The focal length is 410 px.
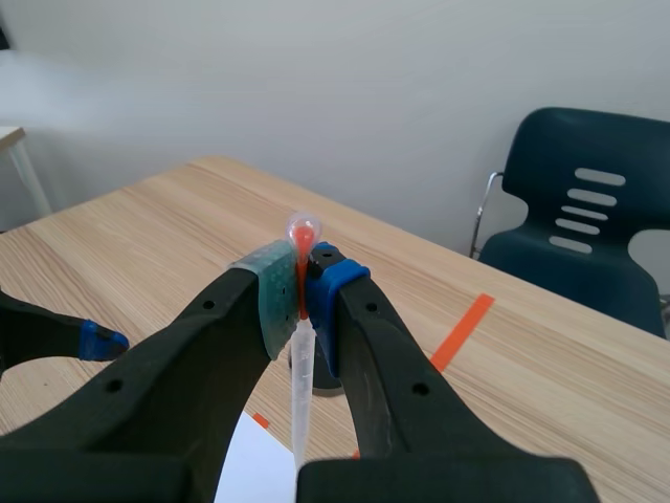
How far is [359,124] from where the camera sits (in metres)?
1.102

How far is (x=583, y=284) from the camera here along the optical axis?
1.028 m

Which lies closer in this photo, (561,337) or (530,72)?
(561,337)

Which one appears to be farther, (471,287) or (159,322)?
(471,287)

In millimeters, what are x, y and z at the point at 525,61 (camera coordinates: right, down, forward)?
(433, -444, 956)

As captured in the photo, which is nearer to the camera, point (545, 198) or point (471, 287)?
point (471, 287)

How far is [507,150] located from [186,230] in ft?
2.756

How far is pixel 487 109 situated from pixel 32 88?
1.218 metres

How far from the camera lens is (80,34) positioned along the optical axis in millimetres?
992

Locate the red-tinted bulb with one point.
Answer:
(304, 226)

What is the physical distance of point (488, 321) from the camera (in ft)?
1.721

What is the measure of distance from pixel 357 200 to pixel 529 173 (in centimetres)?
47.9

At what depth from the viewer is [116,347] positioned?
0.888 ft

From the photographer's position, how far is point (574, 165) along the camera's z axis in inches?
39.31

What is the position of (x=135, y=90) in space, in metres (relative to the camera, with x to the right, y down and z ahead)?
(-0.543, -0.420, 1.070)

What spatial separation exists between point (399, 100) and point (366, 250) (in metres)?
0.578

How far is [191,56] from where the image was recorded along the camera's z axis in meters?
1.007

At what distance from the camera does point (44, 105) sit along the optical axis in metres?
1.131
